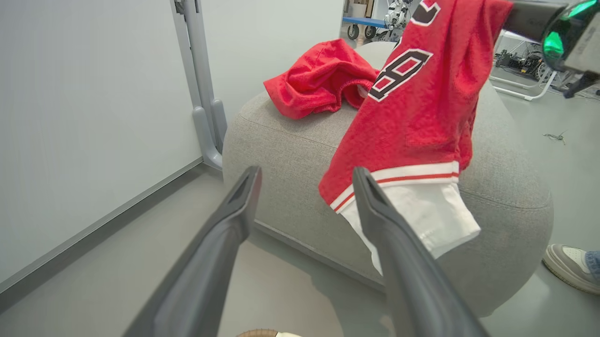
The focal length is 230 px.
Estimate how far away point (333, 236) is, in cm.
36.9
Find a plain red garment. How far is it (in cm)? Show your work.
Pixel: (330, 70)
Opposite edges: (283, 115), (362, 58)
Size in pixels = sqrt((362 - 283)^2 + (115 - 58)^2) = 97 px
Physical size: about 15.5 cm
Distance = focal length * physical size / size in pixels = 230 * 15.5 / 97 = 36.8 cm
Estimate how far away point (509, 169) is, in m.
0.287
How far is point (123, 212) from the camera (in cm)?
57.9
